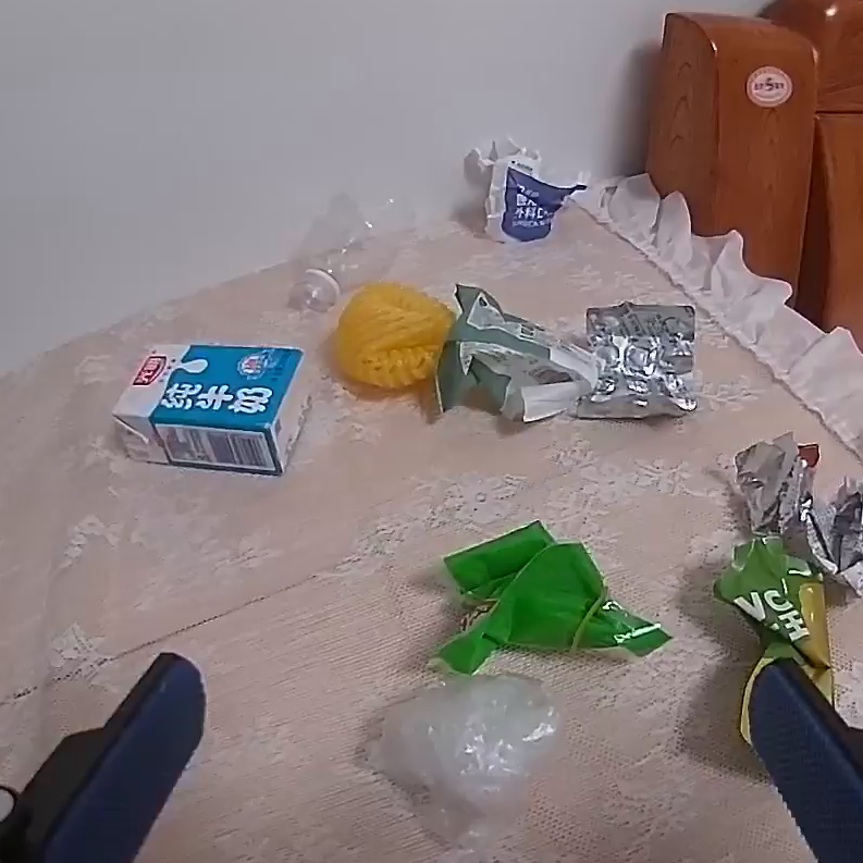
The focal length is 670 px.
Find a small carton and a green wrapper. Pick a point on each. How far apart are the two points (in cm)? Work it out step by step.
Small carton: pixel (199, 403), depth ≈ 34.9 cm
Green wrapper: pixel (543, 594), depth ≈ 28.2 cm
Offset in the image plane ≈ 20.4 cm
Depth offset = 34.9 − 28.2 = 6.7 cm
Straight-line distance = √(offset in the image plane² + depth offset²) = √(20.4² + 6.7²) = 21.5 cm
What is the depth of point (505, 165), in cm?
48.8
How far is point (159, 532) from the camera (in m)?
0.345
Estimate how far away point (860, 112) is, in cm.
52.7
